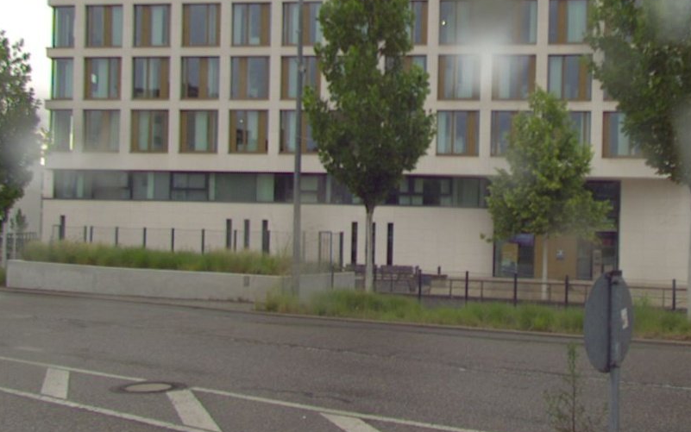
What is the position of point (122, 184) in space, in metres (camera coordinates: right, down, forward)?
(-14.16, -1.96, 56.03)

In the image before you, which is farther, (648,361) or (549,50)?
(549,50)

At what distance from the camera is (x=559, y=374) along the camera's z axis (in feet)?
31.9

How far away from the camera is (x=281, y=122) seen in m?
53.8

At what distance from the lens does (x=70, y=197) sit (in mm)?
56692

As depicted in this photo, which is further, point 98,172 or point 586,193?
point 98,172

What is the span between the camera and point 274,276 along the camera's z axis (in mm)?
19821

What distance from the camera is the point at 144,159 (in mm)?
55134

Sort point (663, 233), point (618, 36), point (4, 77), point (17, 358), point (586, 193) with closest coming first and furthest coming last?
point (17, 358) < point (618, 36) < point (4, 77) < point (586, 193) < point (663, 233)

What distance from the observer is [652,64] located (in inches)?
553

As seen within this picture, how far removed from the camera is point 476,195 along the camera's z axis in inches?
2129

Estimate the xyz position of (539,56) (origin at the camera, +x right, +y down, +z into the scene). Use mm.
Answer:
(11510, -9141, 50205)

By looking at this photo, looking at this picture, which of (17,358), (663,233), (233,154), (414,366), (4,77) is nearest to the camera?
(414,366)

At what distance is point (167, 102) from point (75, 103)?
6110 millimetres

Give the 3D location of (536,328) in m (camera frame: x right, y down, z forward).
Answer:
(3.17, 1.80, 14.04)

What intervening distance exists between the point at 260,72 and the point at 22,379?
159 feet

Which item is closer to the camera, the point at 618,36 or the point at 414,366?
the point at 414,366

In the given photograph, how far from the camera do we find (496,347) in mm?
12170

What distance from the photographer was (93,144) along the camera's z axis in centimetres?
5648

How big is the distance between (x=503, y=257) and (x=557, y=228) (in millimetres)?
26419

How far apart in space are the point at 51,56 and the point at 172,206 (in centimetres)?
1254

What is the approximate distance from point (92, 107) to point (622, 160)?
3301cm

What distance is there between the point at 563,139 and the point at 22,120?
1697cm
